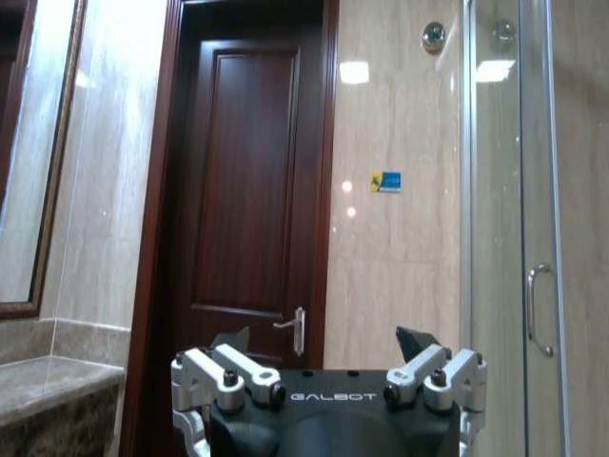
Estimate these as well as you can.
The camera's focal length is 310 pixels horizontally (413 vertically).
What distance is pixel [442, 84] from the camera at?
4.2 ft
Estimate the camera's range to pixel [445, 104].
4.2 ft
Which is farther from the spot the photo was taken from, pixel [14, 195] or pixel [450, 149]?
pixel [14, 195]
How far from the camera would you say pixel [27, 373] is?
3.6 ft
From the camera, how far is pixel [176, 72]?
4.8 ft
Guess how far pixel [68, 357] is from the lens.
4.3 ft
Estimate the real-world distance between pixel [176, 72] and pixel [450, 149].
4.1 ft
